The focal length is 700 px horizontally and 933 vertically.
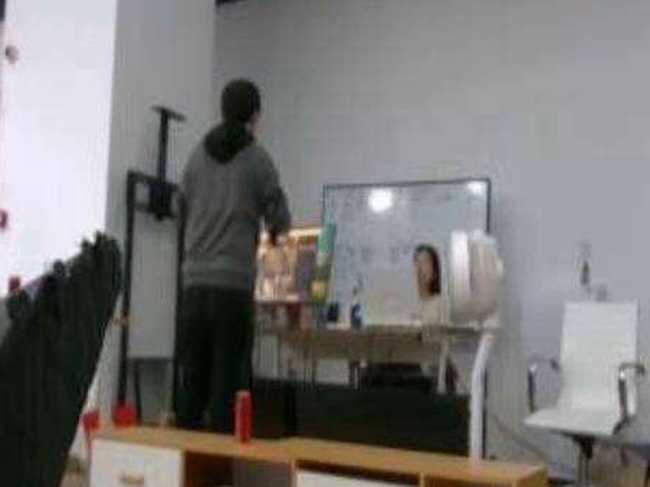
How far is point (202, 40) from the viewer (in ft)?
16.93

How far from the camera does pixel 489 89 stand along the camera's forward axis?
4.80 m

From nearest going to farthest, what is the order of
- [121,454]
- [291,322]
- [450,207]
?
[121,454] → [291,322] → [450,207]

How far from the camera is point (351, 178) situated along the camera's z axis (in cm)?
530.7

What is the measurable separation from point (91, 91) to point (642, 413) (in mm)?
3688

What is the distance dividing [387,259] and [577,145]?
143.6 cm

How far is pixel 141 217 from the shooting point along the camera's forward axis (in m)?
4.50

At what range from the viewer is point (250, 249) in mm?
3190

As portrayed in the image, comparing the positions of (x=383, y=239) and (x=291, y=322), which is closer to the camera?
(x=291, y=322)

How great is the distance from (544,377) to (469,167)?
1474 mm

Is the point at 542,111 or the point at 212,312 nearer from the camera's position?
the point at 212,312

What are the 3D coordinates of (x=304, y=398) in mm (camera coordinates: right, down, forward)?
(-69, 411, 2476)

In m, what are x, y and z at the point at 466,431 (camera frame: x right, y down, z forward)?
(0.460, 0.452, 2.219)

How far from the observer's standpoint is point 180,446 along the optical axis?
2.43 meters

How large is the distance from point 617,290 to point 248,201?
2404mm

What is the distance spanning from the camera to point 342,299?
3.74m

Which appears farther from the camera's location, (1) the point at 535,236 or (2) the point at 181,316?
(1) the point at 535,236

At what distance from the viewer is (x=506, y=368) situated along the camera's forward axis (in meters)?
4.51

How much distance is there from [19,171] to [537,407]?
353.5 cm

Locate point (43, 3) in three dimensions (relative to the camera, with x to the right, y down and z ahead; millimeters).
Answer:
(-1913, -1237, 4855)

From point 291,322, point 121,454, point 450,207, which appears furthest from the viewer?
point 450,207

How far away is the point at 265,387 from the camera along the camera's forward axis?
2.56m

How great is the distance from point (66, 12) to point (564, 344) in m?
3.53
